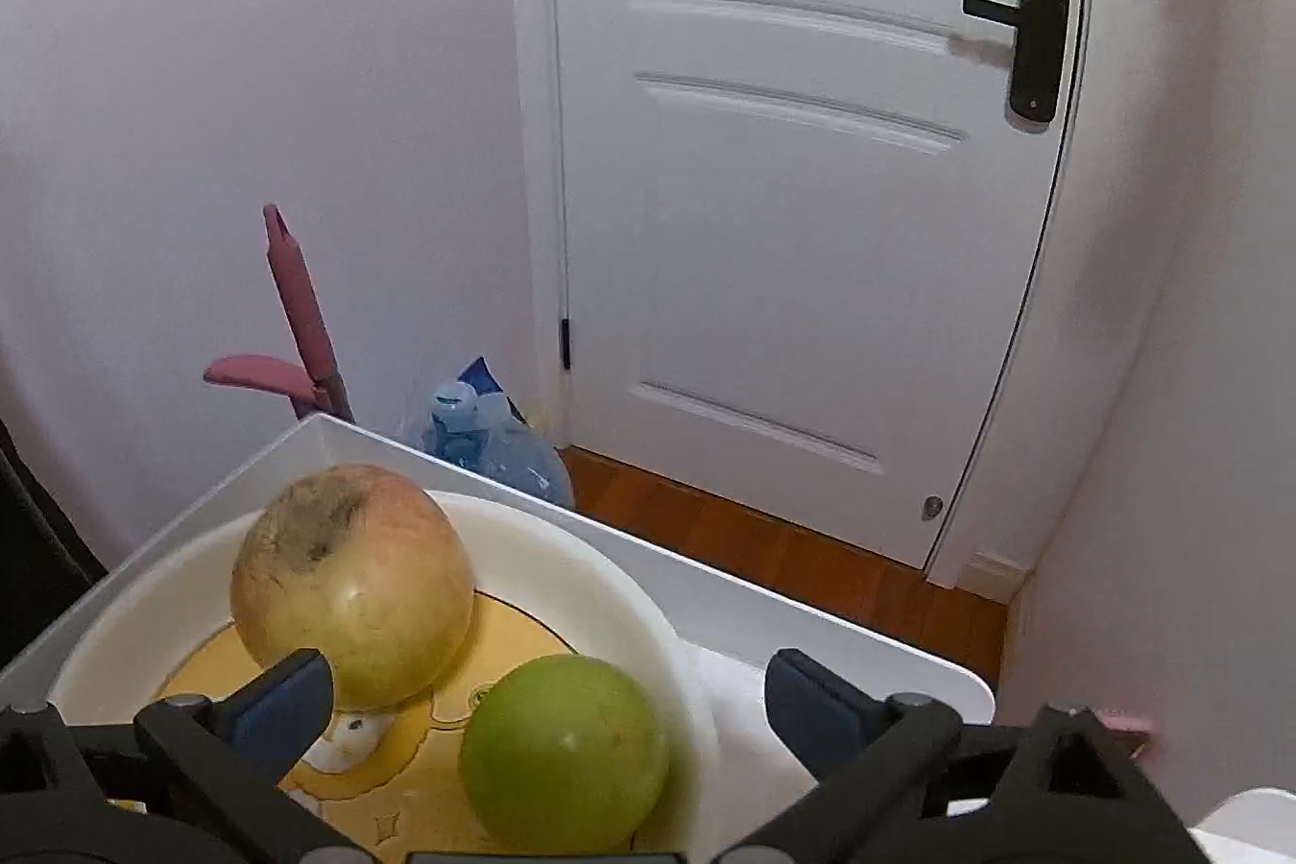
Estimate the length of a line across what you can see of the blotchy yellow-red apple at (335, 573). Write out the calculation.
Physical size ≈ 7.3 cm
Edges: (259, 516), (456, 665)
Apparent size = √((456 − 259)² + (665 − 516)²) = 247 px
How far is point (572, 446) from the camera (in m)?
1.53
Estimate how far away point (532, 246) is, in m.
1.24
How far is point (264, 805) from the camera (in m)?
0.07
